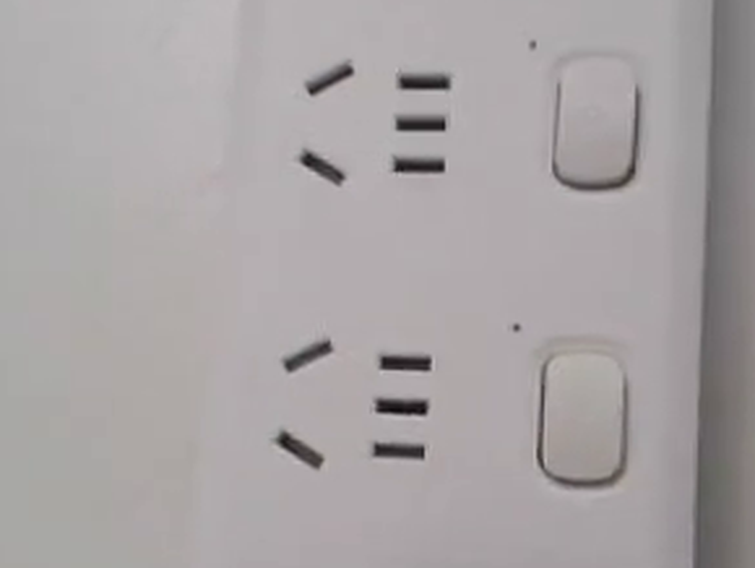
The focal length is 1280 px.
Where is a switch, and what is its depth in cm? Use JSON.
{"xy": [587, 392], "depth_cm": 17.5}
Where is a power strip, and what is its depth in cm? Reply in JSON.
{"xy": [446, 543], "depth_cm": 17.5}
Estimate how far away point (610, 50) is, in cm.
18.4
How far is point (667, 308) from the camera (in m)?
0.18
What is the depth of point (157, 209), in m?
0.22
